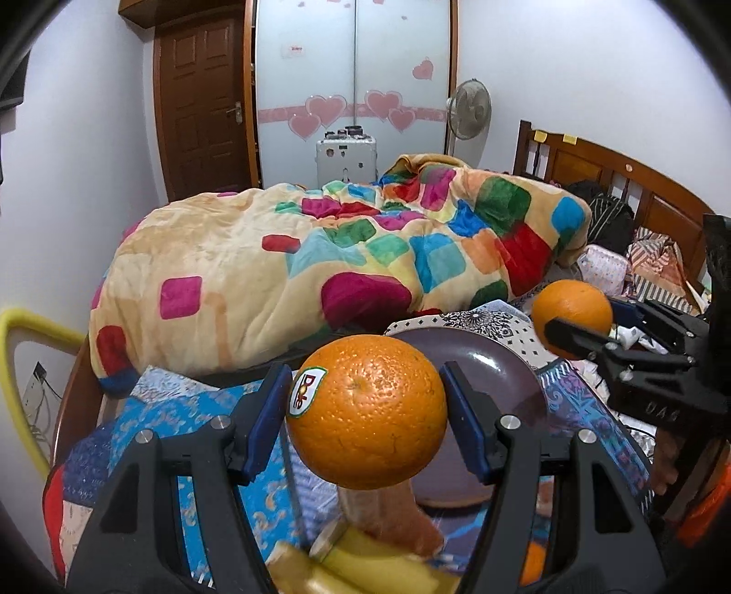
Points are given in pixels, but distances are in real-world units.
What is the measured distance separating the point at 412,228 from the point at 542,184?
1.210 ft

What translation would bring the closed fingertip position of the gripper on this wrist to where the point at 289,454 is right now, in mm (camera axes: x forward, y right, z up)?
(76, -65, -103)

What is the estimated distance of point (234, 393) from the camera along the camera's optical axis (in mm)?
256

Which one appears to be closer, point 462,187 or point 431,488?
point 431,488

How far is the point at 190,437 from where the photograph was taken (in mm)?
65

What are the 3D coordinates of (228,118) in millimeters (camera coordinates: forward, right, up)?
(1840, -1174, 1502)

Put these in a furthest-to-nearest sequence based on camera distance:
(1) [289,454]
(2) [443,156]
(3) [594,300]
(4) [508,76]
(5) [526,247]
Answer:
(4) [508,76]
(2) [443,156]
(5) [526,247]
(1) [289,454]
(3) [594,300]

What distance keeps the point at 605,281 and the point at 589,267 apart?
7.7 centimetres

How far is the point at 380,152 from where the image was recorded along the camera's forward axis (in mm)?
1891

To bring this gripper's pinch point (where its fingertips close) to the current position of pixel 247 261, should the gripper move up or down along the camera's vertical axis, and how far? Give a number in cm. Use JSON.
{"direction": "up", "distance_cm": 9.6}

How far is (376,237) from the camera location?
1.989ft

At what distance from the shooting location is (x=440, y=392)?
100 mm

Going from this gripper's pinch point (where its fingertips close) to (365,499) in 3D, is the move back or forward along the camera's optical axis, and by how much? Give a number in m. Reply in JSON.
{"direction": "forward", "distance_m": 0.019}

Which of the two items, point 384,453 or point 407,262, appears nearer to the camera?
point 384,453

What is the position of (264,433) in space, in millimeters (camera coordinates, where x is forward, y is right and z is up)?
(77, -32, -44)

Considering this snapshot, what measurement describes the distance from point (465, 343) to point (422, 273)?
268 millimetres

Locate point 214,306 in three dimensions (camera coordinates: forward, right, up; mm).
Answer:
(424, -256, -20)

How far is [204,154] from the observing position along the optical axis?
1946 millimetres

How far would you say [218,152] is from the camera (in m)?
1.984

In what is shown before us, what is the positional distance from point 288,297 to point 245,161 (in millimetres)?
2254

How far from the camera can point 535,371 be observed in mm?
262

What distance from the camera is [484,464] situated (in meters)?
0.063

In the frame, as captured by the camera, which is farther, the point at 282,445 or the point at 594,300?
the point at 282,445

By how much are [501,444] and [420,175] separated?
99.6 centimetres

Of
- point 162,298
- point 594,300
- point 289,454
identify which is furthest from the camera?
point 162,298

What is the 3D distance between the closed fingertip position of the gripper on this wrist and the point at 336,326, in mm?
313

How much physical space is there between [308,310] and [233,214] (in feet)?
1.591
